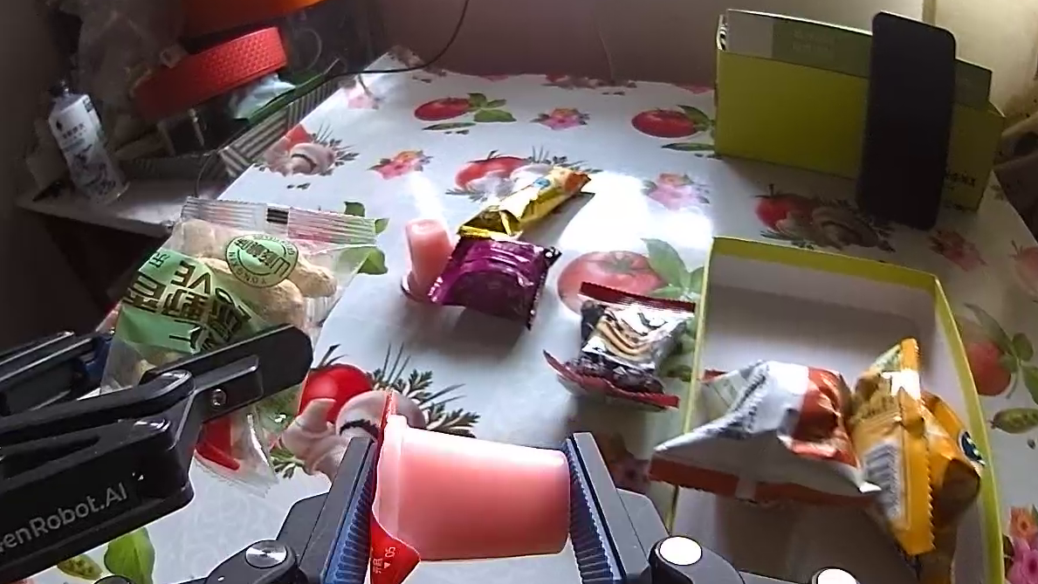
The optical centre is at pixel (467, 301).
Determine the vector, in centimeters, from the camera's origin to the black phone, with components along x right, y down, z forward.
(33.2, -14.5, 28.7)
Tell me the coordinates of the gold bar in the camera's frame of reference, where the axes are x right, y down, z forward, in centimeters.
(3.8, -7.2, 35.2)
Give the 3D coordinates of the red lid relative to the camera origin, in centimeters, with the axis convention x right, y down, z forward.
(-1.5, 5.0, 9.7)
